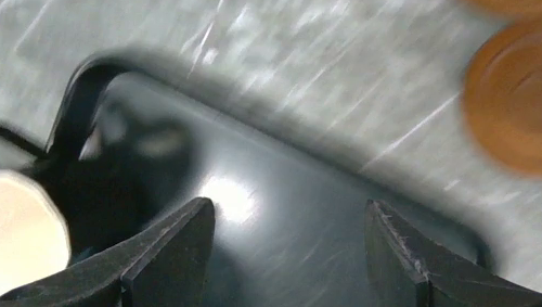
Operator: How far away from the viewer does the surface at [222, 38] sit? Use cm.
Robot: 35.3 cm.
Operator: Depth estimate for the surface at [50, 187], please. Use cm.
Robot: 28.5 cm.
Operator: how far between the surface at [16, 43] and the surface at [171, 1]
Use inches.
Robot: 5.4 in.
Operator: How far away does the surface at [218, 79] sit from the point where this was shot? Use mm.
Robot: 359 mm.
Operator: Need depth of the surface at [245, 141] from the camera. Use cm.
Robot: 36.1 cm.
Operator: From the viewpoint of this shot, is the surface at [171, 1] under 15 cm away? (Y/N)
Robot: N.
